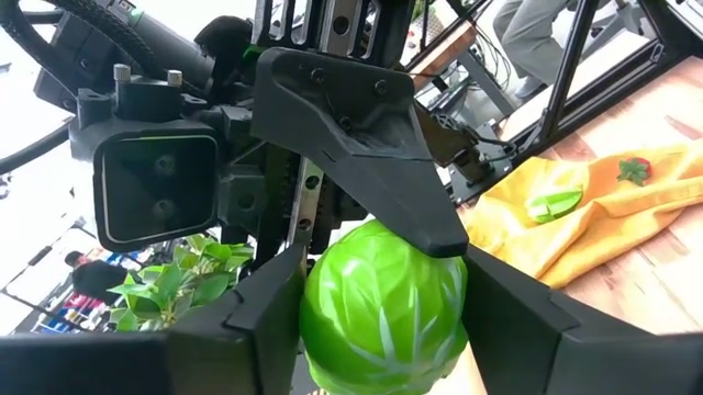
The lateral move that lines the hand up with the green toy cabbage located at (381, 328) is 0.4 centimeters to the left.
